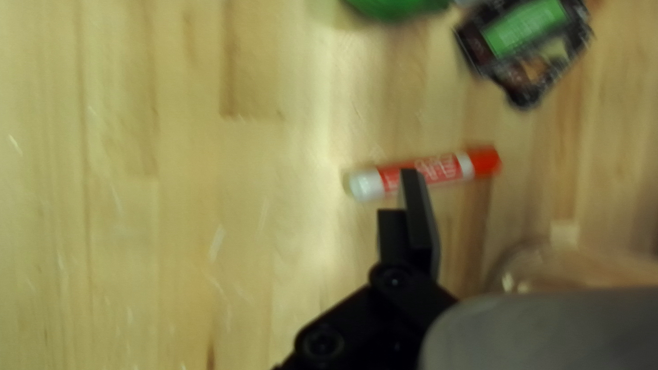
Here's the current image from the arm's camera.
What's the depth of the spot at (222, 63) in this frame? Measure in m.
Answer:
~0.278 m.
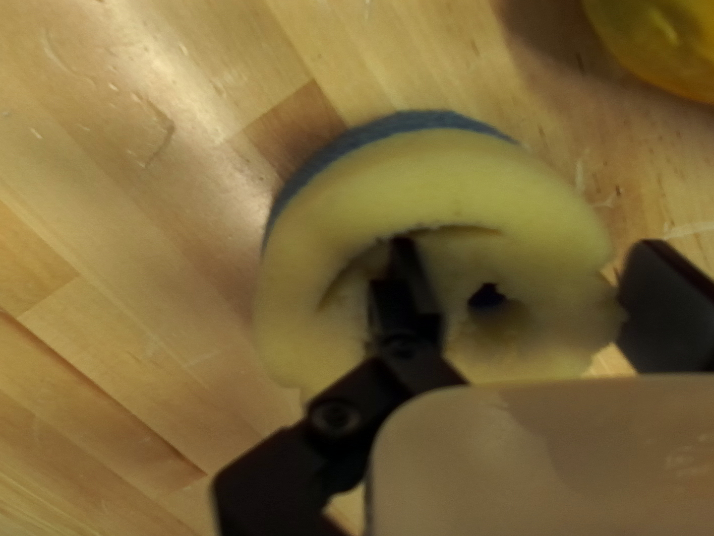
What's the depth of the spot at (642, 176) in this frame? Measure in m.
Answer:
~0.175 m.
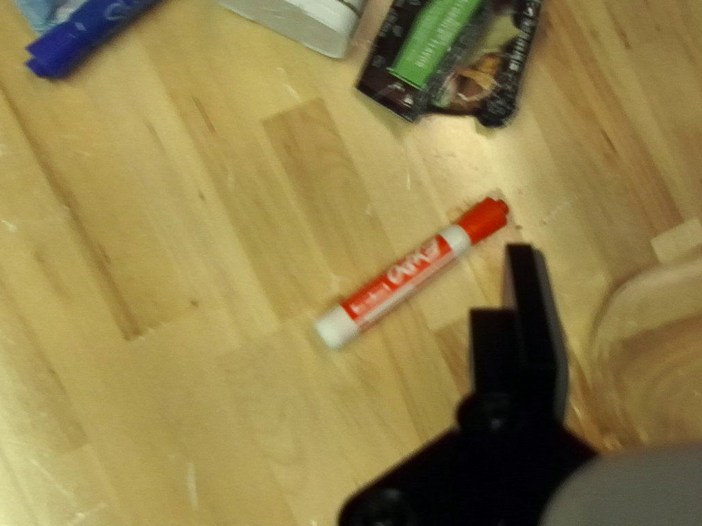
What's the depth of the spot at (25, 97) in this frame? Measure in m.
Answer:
~0.376 m.
